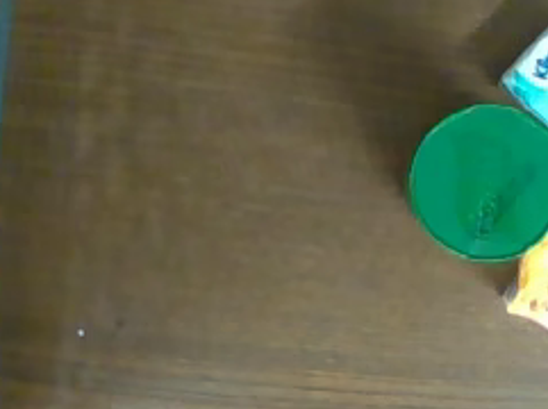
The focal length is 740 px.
Moving the green lid away from the photo's centre by pushing: which side is the pusher on, right or left?
1) right
2) left
2
Which side should I shove the green lid from, right or left, so it slides out of the frame across the closer side edge?
1) right
2) left
2
